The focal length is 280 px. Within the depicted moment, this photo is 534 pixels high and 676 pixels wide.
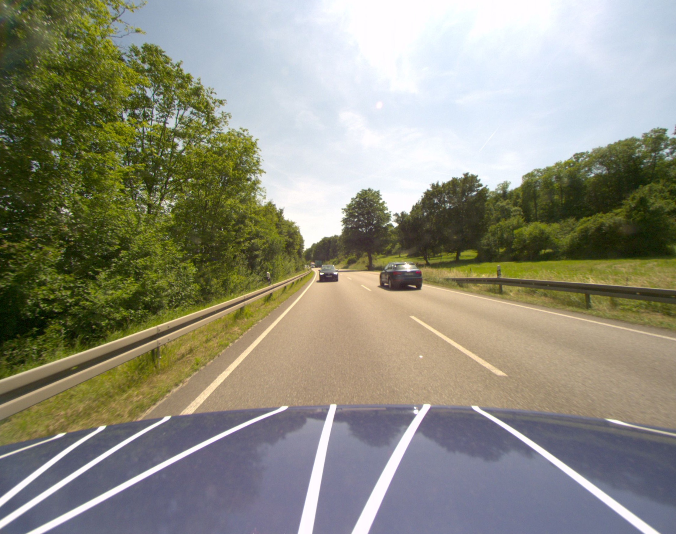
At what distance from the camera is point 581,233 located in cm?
3875

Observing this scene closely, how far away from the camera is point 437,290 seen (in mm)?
12943

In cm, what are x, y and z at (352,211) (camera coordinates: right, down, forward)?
(334, -1273, 6400)

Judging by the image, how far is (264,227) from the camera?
26.3 metres

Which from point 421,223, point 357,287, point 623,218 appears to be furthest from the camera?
point 421,223

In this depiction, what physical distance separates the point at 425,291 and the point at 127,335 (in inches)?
502

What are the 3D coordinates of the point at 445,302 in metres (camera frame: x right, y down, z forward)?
(4.27, 1.41, 11.09)

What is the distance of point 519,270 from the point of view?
33.2 metres

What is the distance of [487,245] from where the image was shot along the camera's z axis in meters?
50.2

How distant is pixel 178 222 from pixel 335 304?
7655 millimetres

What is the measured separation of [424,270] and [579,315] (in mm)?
6492

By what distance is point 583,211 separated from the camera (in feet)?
249

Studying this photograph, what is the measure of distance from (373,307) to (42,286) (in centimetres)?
872

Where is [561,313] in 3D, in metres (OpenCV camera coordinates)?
(6.45, 1.33, 8.08)

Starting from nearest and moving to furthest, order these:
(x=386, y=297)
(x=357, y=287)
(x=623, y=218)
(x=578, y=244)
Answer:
(x=386, y=297)
(x=357, y=287)
(x=623, y=218)
(x=578, y=244)

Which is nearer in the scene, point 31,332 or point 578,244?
point 31,332

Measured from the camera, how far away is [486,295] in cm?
1226

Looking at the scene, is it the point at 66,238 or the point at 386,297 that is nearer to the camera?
the point at 66,238

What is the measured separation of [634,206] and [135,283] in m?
50.9

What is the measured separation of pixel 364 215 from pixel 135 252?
58.2 metres

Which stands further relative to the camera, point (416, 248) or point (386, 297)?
point (416, 248)

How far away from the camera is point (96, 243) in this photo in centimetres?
642

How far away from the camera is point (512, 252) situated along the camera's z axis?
47847 mm
